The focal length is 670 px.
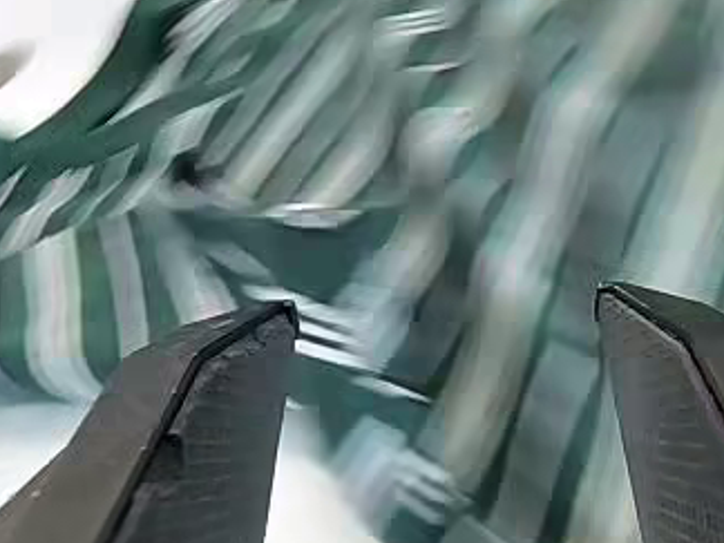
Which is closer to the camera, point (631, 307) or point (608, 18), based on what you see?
point (631, 307)

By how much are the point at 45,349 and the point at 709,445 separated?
0.712 ft

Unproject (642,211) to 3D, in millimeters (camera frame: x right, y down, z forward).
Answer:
(80, -17, 188)

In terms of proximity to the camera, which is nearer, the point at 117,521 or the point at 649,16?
the point at 117,521

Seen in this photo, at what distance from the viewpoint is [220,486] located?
0.07m

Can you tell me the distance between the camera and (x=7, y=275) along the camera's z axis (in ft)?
0.83

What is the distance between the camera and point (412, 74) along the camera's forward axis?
0.27 m

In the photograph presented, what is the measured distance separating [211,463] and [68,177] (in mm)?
281

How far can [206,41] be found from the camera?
0.36 m

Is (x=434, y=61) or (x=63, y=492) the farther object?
(x=434, y=61)

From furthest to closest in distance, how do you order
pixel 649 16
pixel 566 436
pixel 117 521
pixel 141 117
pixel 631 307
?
pixel 141 117
pixel 649 16
pixel 566 436
pixel 631 307
pixel 117 521

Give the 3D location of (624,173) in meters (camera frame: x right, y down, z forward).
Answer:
(0.078, -0.029, 0.197)

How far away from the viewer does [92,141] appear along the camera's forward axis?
33.3cm

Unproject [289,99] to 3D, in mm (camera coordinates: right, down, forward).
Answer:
(-31, -74, 294)

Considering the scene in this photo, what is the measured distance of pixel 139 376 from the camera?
7.3cm

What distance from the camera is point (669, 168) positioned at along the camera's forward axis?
19.4 cm

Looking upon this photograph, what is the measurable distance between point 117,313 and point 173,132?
11.3 centimetres

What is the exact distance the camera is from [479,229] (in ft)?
0.64

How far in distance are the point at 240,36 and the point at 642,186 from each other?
0.750 feet

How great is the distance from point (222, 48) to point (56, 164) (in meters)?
0.10

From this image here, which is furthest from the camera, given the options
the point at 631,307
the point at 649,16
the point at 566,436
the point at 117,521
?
the point at 649,16

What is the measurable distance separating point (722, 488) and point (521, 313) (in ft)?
0.39

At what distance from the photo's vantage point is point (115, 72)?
36.7cm
